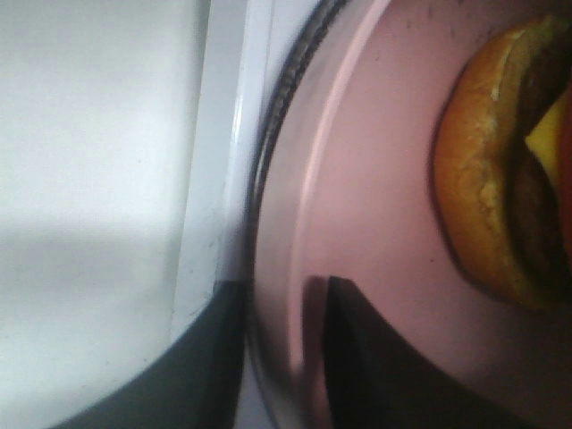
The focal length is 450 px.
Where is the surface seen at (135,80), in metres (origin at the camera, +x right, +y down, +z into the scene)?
(-0.053, -0.041, 0.158)

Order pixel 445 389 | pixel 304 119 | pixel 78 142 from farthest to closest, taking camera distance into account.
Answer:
1. pixel 78 142
2. pixel 304 119
3. pixel 445 389

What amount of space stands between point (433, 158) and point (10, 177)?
0.140 meters

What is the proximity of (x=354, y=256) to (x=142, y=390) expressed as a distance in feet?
0.283

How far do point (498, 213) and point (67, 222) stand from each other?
139mm

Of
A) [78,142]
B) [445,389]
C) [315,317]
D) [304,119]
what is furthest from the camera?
[78,142]

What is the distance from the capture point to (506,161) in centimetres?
13.9

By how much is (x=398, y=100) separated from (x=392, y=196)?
1.27 inches

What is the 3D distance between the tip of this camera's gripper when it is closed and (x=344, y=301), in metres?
0.024

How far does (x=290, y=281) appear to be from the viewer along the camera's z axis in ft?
0.296

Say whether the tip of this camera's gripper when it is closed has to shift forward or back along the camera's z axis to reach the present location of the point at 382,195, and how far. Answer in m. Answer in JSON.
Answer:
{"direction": "forward", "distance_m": 0.029}

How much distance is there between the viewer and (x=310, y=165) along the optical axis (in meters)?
0.090

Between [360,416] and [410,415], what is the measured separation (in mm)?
23

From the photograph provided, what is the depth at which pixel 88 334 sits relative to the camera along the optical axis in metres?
0.155

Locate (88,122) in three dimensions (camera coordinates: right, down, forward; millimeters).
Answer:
(-66, -25, 150)

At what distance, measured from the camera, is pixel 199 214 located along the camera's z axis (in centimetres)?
13.6

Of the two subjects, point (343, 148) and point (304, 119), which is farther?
point (343, 148)

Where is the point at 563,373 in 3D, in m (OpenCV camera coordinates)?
(0.117, 0.075, 0.191)

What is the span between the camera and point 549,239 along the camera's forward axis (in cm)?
13.8

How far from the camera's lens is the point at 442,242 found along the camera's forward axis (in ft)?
0.552

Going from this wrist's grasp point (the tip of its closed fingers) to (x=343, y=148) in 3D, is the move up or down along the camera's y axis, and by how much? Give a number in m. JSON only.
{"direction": "up", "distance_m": 0.046}

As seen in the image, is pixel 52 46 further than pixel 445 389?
Yes

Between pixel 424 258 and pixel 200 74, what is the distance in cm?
10.8

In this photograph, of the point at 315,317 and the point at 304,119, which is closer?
the point at 304,119

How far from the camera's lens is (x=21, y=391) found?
0.145 meters

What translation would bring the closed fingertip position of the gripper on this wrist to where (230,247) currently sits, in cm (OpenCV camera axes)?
(-1.6, -1.7, 0.4)

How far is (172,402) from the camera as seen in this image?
65 millimetres
